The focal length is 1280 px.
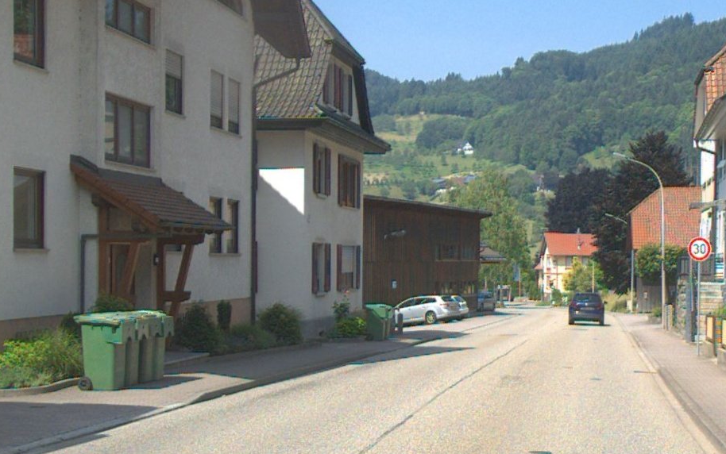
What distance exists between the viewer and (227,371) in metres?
23.9

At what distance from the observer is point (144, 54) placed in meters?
25.5

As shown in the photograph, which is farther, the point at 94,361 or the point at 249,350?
the point at 249,350

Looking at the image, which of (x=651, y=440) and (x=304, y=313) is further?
(x=304, y=313)

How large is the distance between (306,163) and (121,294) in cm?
1690

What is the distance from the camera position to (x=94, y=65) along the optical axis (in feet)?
76.4

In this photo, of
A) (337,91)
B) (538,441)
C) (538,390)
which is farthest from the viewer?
(337,91)

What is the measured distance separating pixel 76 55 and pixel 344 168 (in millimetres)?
22955

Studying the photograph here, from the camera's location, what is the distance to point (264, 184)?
39626 millimetres

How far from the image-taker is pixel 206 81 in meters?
30.0

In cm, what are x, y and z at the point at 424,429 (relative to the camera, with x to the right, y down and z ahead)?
(70, 219, 1448)

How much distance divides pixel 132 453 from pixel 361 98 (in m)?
34.9

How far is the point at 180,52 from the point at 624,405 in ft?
45.8

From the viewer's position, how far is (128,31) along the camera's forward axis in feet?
82.0

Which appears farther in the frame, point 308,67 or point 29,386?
point 308,67

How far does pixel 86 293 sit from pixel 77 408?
6.05 meters

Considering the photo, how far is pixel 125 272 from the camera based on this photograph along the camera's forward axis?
85.1 ft

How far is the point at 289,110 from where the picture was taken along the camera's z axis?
39.1 m

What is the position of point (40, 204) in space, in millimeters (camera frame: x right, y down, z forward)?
(-5344, -345, 21897)

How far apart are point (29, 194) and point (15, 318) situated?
2.21 metres

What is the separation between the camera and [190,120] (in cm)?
2888

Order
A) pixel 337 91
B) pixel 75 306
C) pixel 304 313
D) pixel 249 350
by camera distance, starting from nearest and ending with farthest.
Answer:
pixel 75 306 < pixel 249 350 < pixel 304 313 < pixel 337 91

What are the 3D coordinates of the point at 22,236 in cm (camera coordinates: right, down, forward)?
(-605, 19, 2354)
